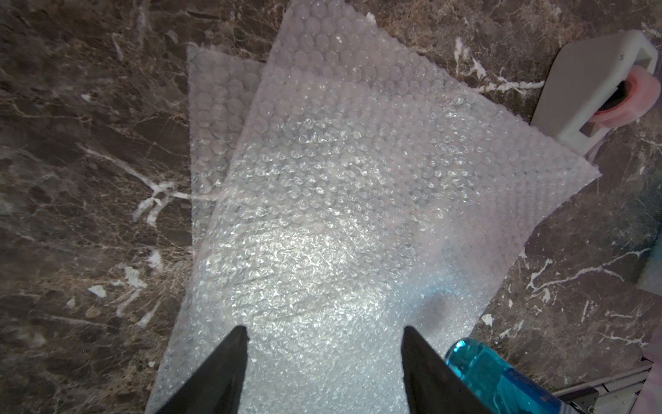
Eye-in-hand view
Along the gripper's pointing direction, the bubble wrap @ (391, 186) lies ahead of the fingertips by 12.7 centimetres.
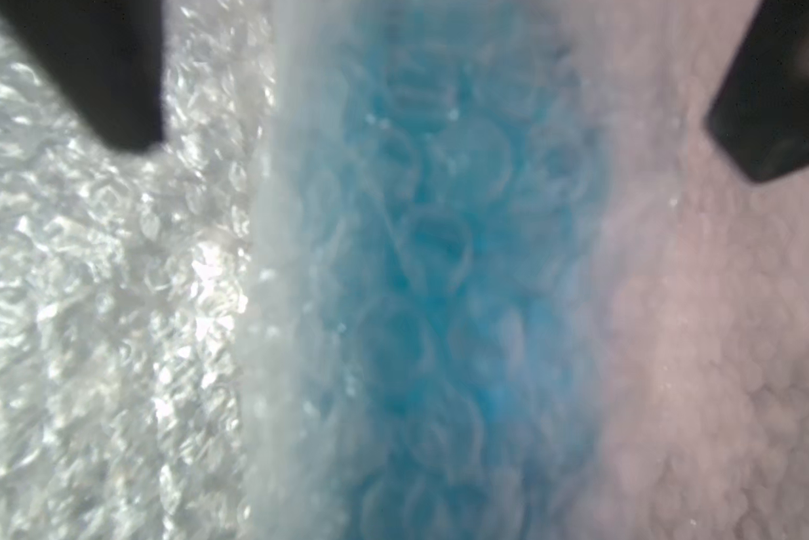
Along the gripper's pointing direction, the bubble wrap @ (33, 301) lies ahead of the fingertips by 2.0 centimetres.
